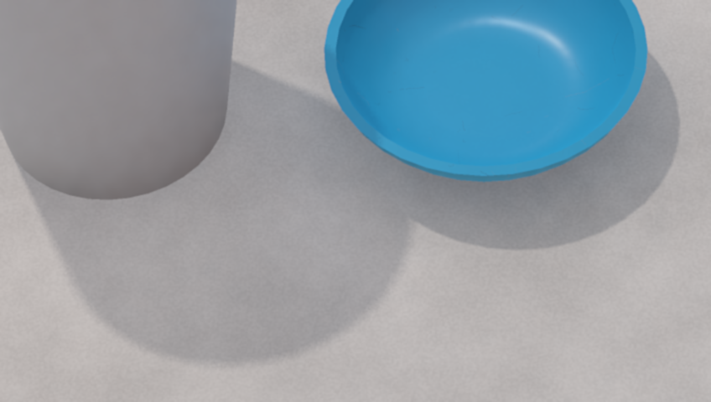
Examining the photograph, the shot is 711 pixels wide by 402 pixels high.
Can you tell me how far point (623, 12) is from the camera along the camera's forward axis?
74.3 cm

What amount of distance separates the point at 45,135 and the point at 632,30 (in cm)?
15.1

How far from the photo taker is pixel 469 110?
74.4 centimetres

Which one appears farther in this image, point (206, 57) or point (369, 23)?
point (369, 23)

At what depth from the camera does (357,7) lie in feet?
2.458

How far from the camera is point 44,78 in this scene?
68.8 centimetres

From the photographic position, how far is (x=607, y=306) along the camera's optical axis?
71.0 cm

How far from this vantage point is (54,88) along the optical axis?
69.1cm

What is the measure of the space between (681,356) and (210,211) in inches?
4.92

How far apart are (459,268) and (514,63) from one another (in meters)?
0.065

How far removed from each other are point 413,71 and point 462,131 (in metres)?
0.024

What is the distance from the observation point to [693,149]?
73.8 centimetres

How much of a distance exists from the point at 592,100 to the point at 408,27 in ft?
0.177

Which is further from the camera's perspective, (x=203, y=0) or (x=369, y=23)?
(x=369, y=23)

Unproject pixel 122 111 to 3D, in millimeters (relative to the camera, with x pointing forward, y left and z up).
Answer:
(701, 56, 22)

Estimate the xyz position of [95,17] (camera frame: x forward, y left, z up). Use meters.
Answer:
(0.665, 0.060, 0.042)

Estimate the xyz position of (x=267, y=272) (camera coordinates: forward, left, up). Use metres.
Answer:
(0.720, 0.022, -0.018)

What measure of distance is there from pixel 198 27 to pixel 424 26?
90 mm

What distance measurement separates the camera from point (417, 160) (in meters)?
0.714

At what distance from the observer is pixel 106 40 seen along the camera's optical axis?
67.4 centimetres
